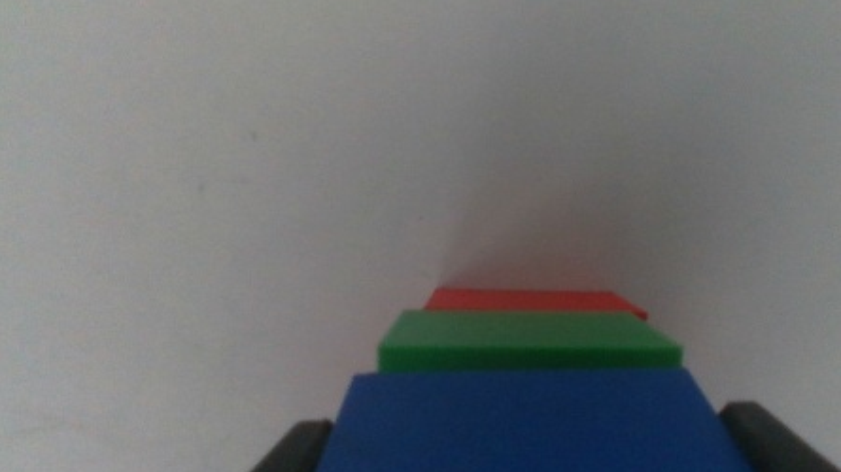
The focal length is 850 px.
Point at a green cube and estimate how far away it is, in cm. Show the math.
Position in the image: (437, 340)
Edge pixels: (382, 340), (671, 340)
Size in the image = 671 - 382 = 289 px
Physical size: about 7.1 cm
Depth = focal length * physical size / size in the image = 850 * 7.1 / 289 = 20.9 cm
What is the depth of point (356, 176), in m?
0.23
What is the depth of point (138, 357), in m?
0.23
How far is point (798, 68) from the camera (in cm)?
23.5
